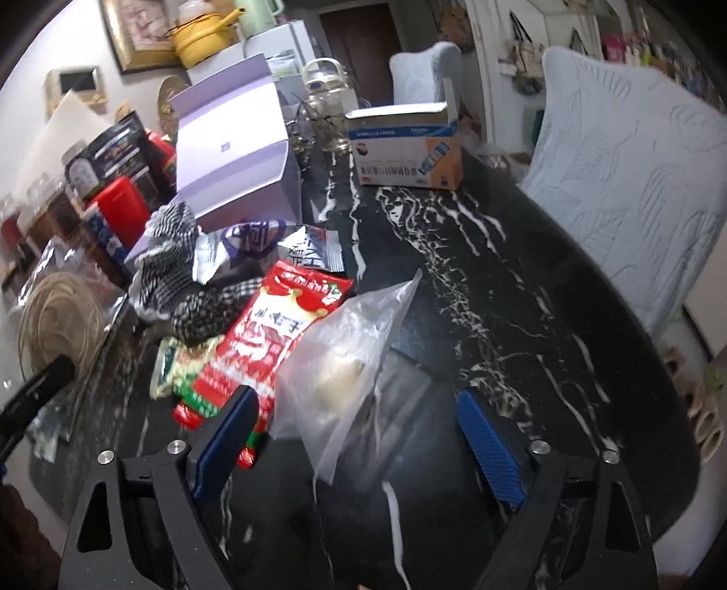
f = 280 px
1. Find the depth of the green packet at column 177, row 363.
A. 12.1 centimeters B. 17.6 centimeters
B
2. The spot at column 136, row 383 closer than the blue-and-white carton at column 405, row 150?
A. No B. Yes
B
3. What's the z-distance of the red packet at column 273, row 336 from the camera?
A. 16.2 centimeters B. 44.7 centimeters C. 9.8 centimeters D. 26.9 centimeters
A
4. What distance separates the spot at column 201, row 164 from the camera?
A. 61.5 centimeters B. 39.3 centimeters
B
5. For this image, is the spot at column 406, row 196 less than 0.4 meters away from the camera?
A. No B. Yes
B
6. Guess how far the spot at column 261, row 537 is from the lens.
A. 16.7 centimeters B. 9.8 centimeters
B
